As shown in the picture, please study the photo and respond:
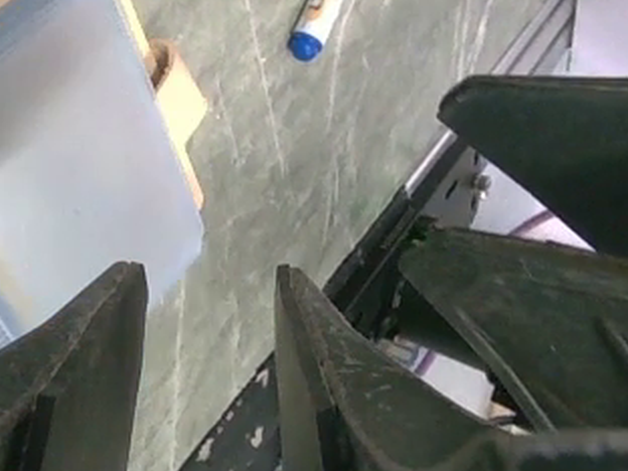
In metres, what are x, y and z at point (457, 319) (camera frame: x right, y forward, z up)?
(0.028, 0.158, -0.016)

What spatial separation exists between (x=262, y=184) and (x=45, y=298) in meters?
0.11

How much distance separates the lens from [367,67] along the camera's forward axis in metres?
0.34

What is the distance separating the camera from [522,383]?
160 mm

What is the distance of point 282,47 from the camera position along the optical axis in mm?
275

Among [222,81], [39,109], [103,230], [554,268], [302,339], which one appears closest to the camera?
[302,339]

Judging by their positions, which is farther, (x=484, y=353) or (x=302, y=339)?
(x=484, y=353)

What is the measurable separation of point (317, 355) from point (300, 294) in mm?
30

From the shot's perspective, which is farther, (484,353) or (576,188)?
(576,188)

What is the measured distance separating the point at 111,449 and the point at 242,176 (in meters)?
0.17

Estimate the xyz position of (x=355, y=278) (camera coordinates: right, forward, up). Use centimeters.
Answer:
(1.9, 38.8, -2.1)

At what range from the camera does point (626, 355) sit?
5.86 inches

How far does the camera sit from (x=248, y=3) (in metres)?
0.25

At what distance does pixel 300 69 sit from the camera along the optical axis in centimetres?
29.1

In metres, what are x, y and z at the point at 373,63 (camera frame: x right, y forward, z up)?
(0.025, 0.342, 0.075)

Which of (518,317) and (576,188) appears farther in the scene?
(576,188)

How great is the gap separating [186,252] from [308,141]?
0.312 feet

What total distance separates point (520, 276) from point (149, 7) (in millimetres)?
124

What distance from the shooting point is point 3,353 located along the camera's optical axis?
98 millimetres

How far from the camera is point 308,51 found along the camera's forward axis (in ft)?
0.90

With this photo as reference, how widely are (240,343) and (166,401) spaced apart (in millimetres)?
45

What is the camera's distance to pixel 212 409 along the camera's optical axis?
313mm

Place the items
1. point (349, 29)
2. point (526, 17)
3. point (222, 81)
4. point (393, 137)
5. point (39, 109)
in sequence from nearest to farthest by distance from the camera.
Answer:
point (39, 109)
point (222, 81)
point (349, 29)
point (393, 137)
point (526, 17)
